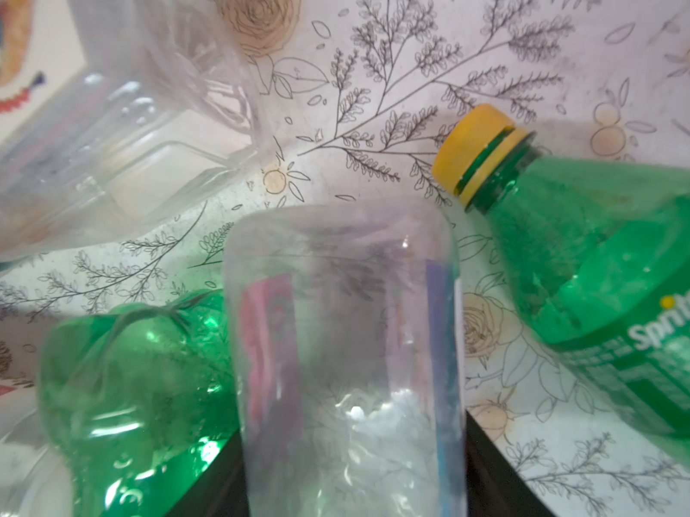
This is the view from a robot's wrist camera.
Measured from the camera, point 86,290 sits behind point 674,400 by 88 millimetres.
Of the two, point 95,326 and point 319,119, the one nearest the camera is point 95,326.
Judging by eye, point 37,132 is 75 millimetres from the camera.
The real-world distance between point 319,119 and point 536,346 is approximately 130 millimetres.
